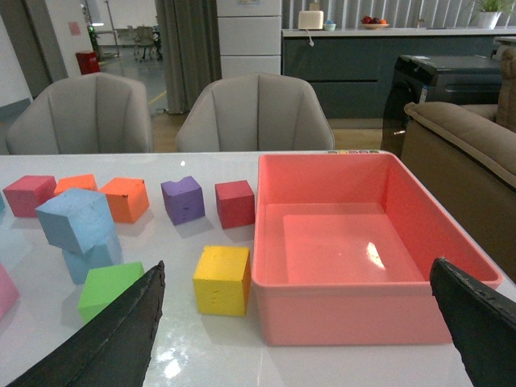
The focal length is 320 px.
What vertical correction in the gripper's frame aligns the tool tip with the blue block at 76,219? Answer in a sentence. The gripper should go 6.2 inches down.
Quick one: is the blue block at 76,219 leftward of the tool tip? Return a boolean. True
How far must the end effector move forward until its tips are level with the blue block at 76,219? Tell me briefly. 10.1 inches in the pointing direction.
